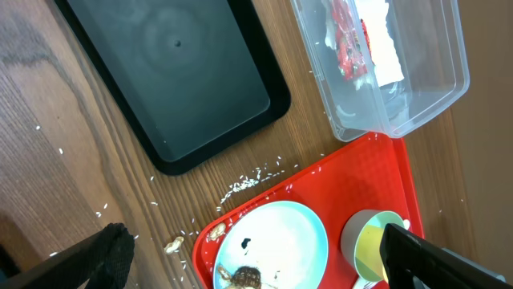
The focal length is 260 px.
At what distance from the camera does the black tray at (180,54) appear? Answer in a sentence.
In this image, the depth of the black tray at (180,54) is roughly 12.4 in.
Based on the hand-eye camera, up or down to aim at the black tray at (180,54)? Answer in a sentence.
In the gripper's camera frame, the direction toward the black tray at (180,54) is up.
Teleop check — nudging the hand 7 in forward, would it still be short of the red tray at (358,180)?
yes
In the tool frame, what's the up/down move from the current aim to the light blue plate at (285,251)? Answer in a sentence.
Aligning the fingers with the light blue plate at (285,251), as seen in the wrist camera, takes a vertical move of 9.7 in down.
Give the depth of the light blue plate at (285,251) relative to the camera. Answer in a sentence.
The light blue plate at (285,251) lies at roughly 15.5 in from the camera.
Estimate how far the black tray at (180,54) sits to the left or right of the gripper tips. Answer in a sentence.
Compared with the fingertips, the black tray at (180,54) sits off to the side by 3.6 in left.
Is the red tray at (358,180) left or right of the robot hand? Answer in a sentence.
Aligning the TCP with the red tray at (358,180) requires a shift to the right.
